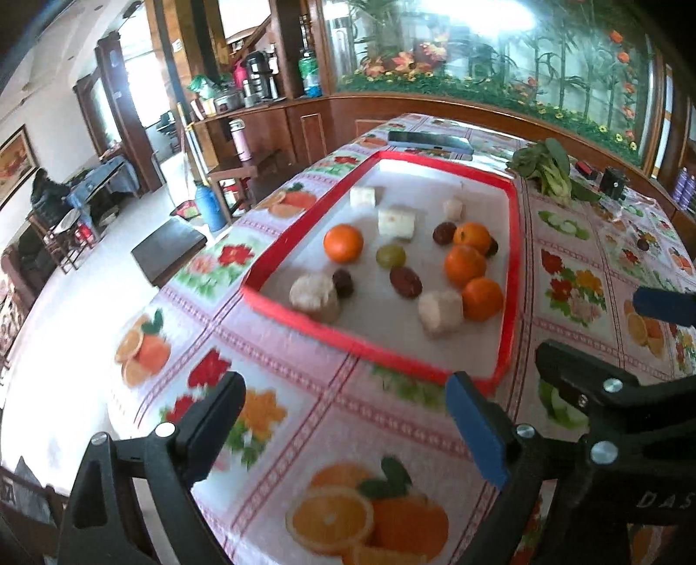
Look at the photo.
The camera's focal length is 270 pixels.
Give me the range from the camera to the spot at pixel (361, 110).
1130 mm
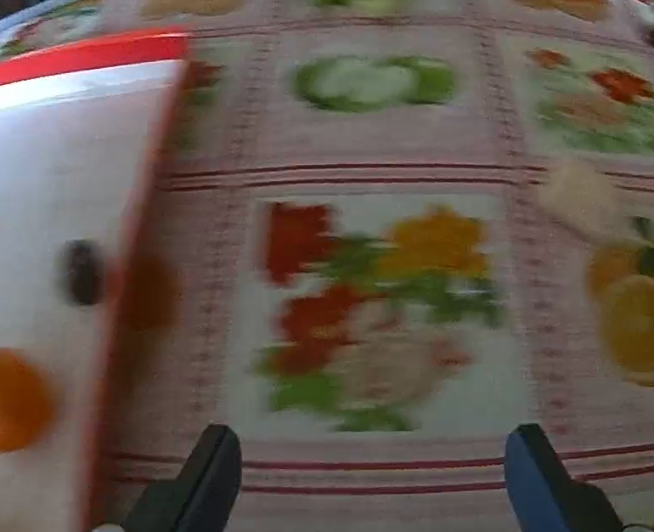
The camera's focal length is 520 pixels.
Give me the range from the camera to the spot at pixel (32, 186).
228 mm
